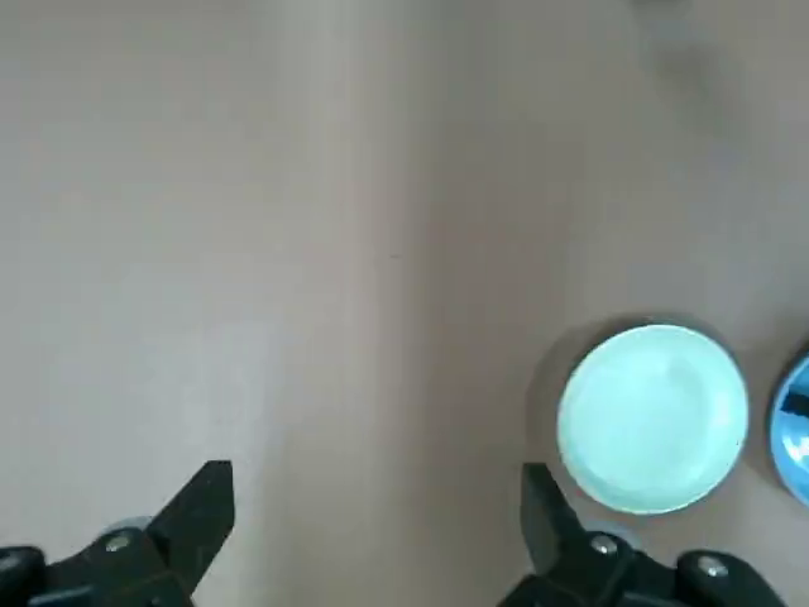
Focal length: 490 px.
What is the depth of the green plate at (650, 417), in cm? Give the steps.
Real size ≈ 20.4 cm
Edges: (556, 419), (748, 419)
Apparent size = 748 − 556 = 192 px
Depth = focal length × real size / apparent size = 490 × 20.4 / 192 = 52.1 cm
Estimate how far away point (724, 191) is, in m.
0.50
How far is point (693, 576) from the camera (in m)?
0.09
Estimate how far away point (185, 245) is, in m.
0.48
